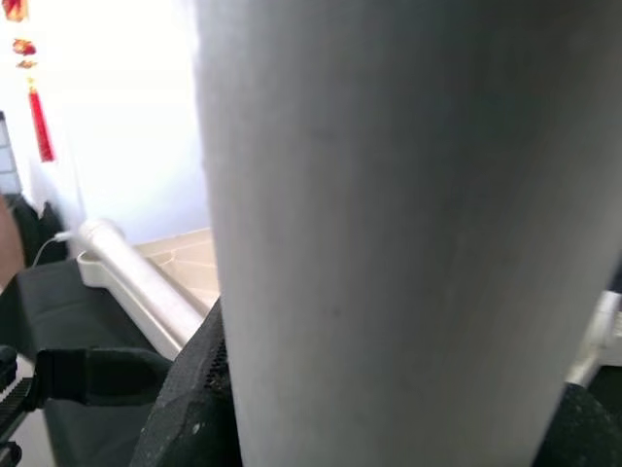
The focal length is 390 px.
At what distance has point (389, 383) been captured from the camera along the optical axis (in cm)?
6.0

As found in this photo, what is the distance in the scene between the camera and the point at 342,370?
0.199 ft

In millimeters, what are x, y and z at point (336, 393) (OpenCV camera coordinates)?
(4, 26, 62)

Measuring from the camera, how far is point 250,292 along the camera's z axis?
64mm

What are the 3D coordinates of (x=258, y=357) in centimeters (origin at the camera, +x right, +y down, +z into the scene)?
(-0.9, 2.1, 6.4)

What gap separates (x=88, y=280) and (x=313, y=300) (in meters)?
0.514

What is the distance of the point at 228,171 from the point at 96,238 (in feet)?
1.548

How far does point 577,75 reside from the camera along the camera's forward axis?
5.2cm

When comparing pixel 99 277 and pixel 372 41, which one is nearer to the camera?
pixel 372 41

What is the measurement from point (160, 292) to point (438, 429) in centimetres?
36.8

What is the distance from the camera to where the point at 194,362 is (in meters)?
0.072

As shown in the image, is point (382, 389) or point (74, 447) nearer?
point (382, 389)

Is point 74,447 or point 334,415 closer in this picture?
point 334,415

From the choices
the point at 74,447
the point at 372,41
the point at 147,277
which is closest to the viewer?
the point at 372,41

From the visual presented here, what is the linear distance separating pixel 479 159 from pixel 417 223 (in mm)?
12

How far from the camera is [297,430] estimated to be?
6.3cm

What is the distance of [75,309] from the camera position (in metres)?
0.444

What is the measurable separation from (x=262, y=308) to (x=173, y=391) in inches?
0.89

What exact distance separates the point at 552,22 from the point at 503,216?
0.025 metres

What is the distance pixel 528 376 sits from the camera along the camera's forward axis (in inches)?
2.39

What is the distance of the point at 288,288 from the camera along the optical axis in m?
0.061

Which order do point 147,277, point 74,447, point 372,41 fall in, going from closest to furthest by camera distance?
point 372,41
point 74,447
point 147,277

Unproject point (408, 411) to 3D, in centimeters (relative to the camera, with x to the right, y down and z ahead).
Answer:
(1.5, 2.8, 6.1)
